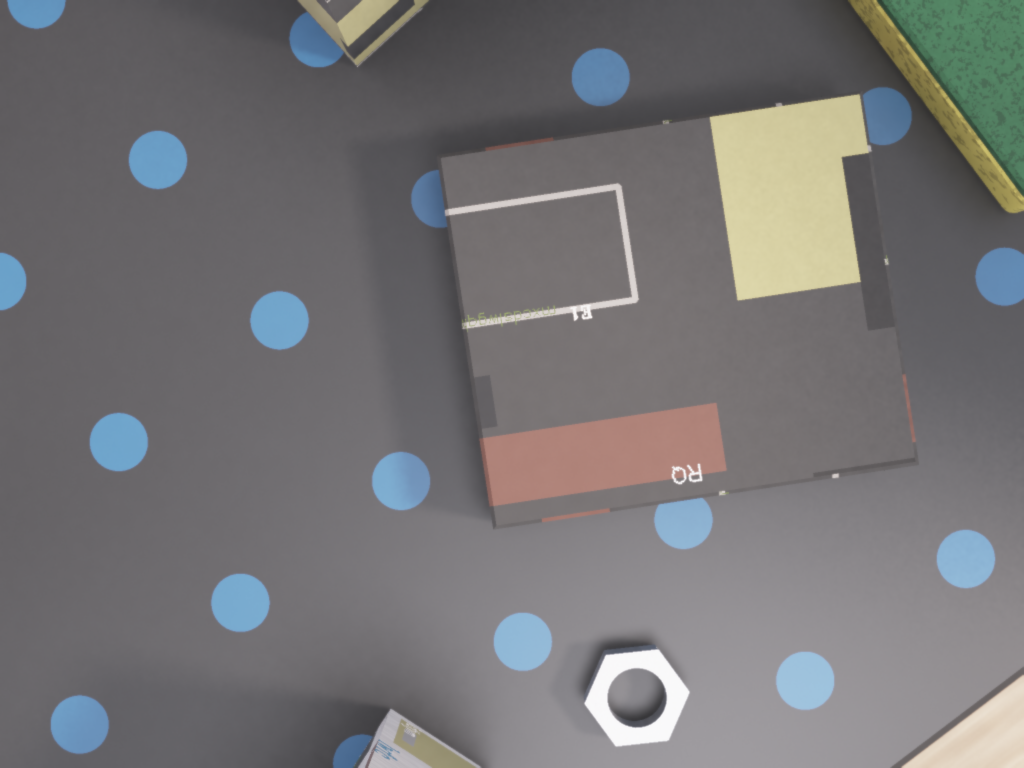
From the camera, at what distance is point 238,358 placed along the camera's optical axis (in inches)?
18.21

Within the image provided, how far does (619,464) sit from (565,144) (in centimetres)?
6.6

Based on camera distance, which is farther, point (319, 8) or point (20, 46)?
point (20, 46)

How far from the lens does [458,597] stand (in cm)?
46.2

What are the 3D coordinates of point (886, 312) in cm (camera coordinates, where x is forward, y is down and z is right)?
(43.6, -1.5, 7.7)

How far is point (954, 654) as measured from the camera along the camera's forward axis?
0.462 m

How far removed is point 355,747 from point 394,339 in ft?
0.292

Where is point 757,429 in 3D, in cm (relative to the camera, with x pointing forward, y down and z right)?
(43.6, 0.9, 5.0)

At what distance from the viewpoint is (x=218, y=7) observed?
0.463 meters

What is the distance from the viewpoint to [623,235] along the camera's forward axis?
436 millimetres

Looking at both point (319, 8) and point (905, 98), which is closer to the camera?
point (319, 8)

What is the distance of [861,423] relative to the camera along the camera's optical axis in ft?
1.429

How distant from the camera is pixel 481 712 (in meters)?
0.462

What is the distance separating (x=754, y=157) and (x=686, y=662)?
11.1cm

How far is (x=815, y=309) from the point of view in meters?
0.436

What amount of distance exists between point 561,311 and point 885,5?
9.1 centimetres
